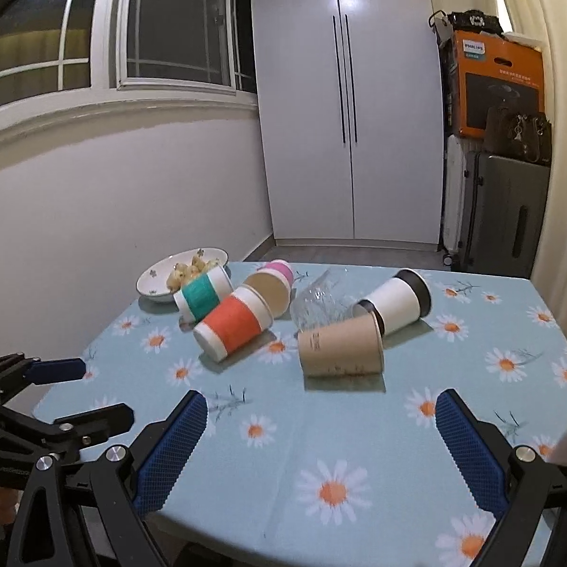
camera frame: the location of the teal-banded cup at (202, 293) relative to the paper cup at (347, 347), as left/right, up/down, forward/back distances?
Left: 21 centimetres / up: 7 centimetres / forward: 12 centimetres
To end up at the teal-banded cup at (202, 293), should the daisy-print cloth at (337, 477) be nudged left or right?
Left
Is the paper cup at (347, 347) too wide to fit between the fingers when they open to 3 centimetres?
Yes
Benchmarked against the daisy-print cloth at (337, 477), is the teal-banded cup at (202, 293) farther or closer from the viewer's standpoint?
Farther
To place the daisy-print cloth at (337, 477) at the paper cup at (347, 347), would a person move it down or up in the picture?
Up
